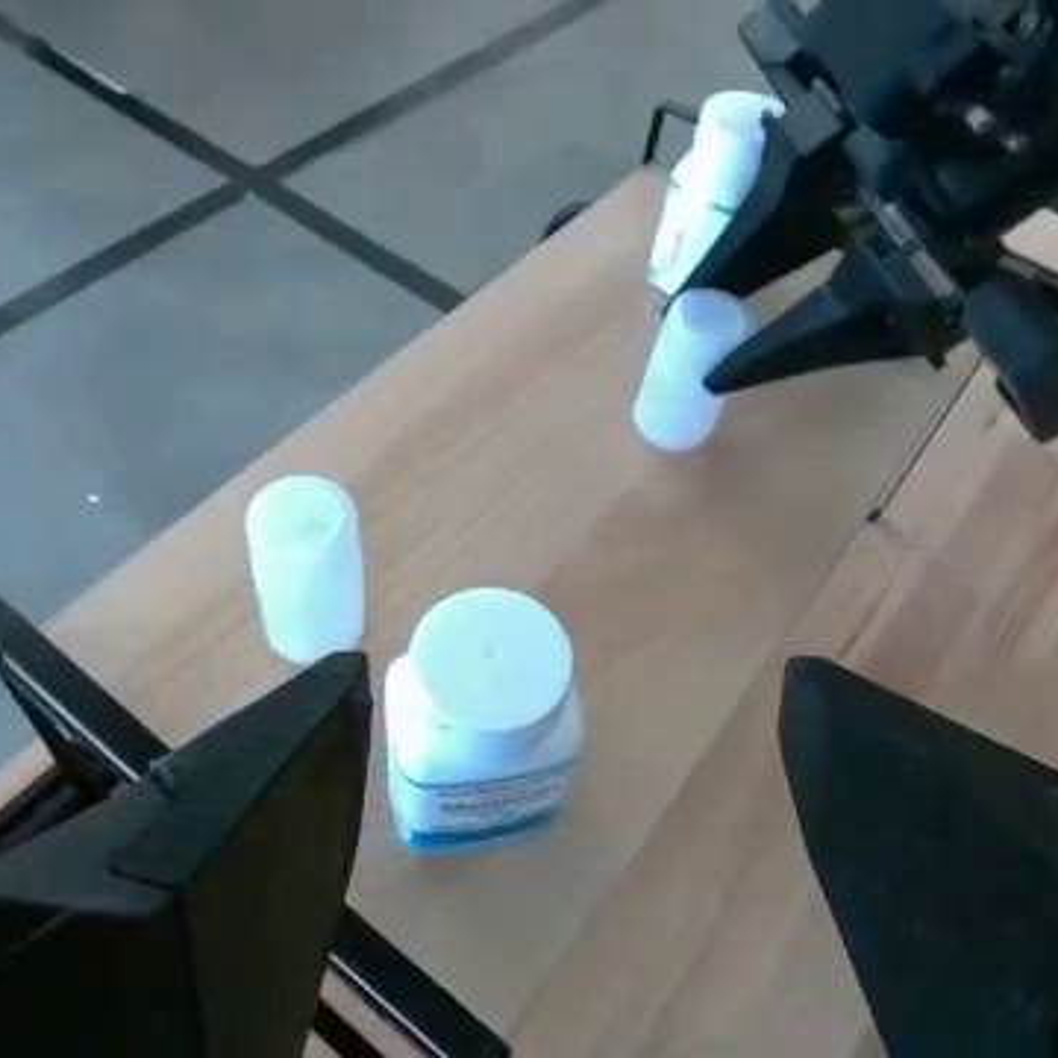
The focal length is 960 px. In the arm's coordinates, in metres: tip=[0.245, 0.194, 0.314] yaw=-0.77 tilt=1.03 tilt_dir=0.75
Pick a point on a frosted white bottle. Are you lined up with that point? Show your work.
Frosted white bottle: at (486, 733)
Where the gripper would land if lowered vertically: (497, 1042)
Gap right in the picture ≈ -0.008 m
Gap up in the picture ≈ 0.049 m
Picture right, in the arm's axes = (cos(yaw), sin(yaw)) = (cos(-0.77), sin(-0.77)) = (0.718, -0.696)
Picture up, in the arm's axes = (-sin(yaw), cos(yaw)) = (0.696, 0.718)
Move = gap right × picture right + gap up × picture up = -0.008 × (0.718, -0.696) + 0.049 × (0.696, 0.718) = (0.028, 0.041) m
New position = tip + move = (0.245, 0.194) + (0.028, 0.041) = (0.273, 0.235) m
Length of the move = √(0.028² + 0.041²) = 0.050 m
Lined up (within 0.02 m)? 0.050 ≥ 0.02, so no
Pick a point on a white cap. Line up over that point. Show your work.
White cap: at (304, 515)
Where the gripper would land if lowered vertically: (497, 1042)
Gap right in the picture ≈ -0.062 m
Gap up in the picture ≈ 0.125 m
Picture right, in the arm's axes = (cos(yaw), sin(yaw)) = (cos(-0.77), sin(-0.77)) = (0.718, -0.696)
Picture up, in the arm's axes = (-sin(yaw), cos(yaw)) = (0.696, 0.718)
Move = gap right × picture right + gap up × picture up = -0.062 × (0.718, -0.696) + 0.125 × (0.696, 0.718) = (0.042, 0.133) m
New position = tip + move = (0.245, 0.194) + (0.042, 0.133) = (0.287, 0.327) m
Length of the move = √(0.042² + 0.133²) = 0.139 m
Already lined up (within 0.02 m)? 0.139 ≥ 0.02, so no
